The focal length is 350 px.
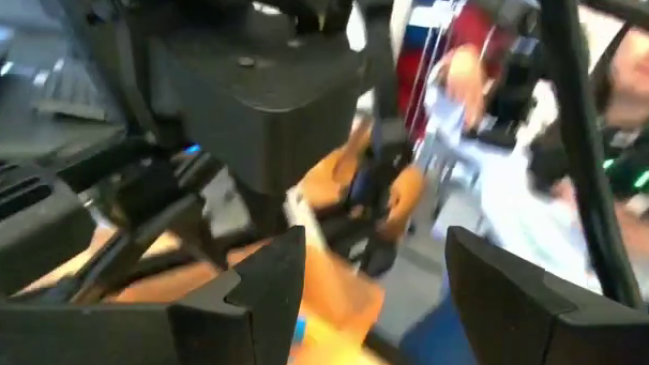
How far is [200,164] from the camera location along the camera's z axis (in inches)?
11.38

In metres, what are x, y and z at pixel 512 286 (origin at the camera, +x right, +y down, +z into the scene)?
(0.038, 0.021, 0.069)

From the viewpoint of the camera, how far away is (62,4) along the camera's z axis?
0.115m

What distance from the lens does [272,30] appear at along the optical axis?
0.428 feet

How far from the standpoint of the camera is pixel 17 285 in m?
0.104

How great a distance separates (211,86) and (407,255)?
217.3 centimetres

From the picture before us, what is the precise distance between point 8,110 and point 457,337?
0.918 meters

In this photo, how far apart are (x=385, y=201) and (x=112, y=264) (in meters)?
0.433

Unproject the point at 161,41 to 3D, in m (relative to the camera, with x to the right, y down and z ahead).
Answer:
(-0.055, -0.048, 0.118)

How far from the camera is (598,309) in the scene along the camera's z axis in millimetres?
57

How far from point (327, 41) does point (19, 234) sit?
0.373 ft

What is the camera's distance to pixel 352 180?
2.041ft

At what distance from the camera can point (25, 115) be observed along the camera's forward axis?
549mm

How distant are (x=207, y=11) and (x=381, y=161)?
0.446m

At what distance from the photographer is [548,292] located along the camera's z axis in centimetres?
6.3

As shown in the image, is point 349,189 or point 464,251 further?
point 349,189

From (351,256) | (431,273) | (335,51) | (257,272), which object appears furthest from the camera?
(431,273)

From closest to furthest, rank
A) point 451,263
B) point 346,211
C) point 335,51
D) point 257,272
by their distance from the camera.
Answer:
point 257,272 → point 451,263 → point 335,51 → point 346,211

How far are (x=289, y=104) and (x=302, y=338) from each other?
0.280 meters

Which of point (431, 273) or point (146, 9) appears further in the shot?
point (431, 273)

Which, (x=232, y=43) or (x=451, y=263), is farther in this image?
(x=232, y=43)

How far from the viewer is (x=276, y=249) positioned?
0.283ft

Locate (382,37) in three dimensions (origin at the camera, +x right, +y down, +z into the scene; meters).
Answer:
(0.093, -0.229, 0.547)
